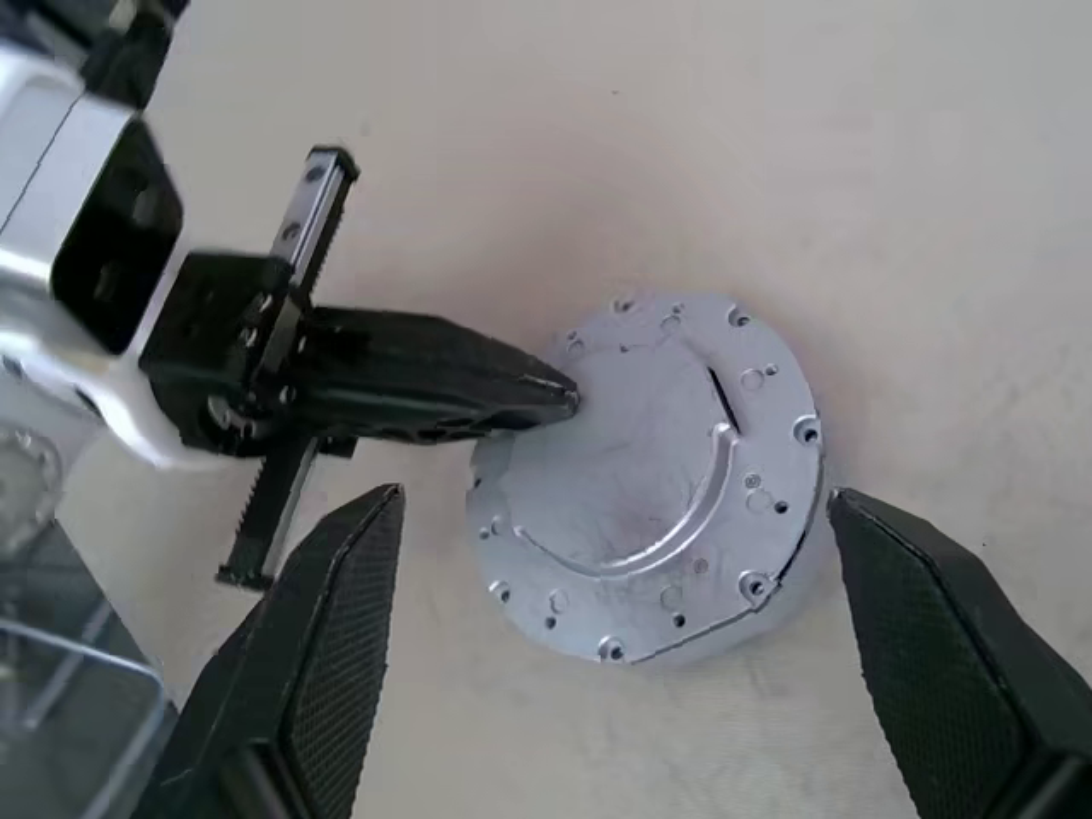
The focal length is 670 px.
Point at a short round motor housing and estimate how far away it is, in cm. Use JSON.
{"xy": [650, 528], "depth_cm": 14.8}
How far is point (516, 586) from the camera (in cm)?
16.6
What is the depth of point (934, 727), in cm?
7.2
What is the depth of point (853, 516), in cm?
9.3
